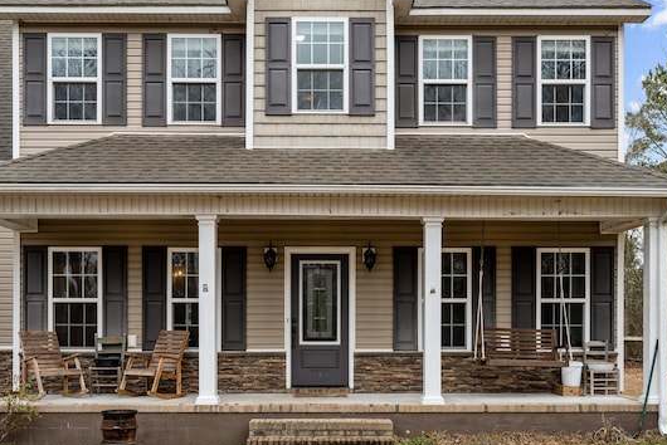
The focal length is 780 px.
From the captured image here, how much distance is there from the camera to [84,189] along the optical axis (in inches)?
363

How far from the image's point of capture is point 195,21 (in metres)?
11.3

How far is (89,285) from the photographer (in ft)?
37.0

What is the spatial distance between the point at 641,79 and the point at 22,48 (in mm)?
19336

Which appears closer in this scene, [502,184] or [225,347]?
[502,184]

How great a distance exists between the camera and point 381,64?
10877mm

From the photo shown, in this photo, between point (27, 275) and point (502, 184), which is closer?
point (502, 184)

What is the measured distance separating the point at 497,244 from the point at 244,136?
3995 mm

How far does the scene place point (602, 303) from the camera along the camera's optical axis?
1144 centimetres

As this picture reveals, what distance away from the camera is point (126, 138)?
1116 centimetres

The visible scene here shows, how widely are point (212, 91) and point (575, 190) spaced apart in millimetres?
5308

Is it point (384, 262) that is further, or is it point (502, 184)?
point (384, 262)

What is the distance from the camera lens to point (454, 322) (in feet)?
37.4

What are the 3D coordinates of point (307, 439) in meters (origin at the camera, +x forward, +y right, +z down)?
(9.14, -0.30, 2.52)

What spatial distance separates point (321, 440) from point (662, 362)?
4299mm

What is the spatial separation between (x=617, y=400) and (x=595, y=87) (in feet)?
14.6

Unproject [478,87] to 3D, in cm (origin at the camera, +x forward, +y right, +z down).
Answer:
(1148, 212, -198)

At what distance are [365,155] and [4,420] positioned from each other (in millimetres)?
5548

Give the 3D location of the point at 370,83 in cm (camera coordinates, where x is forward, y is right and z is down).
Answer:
(1085, 51, -192)

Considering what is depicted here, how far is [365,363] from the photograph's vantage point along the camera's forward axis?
11.2 m

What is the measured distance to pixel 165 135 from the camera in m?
11.3
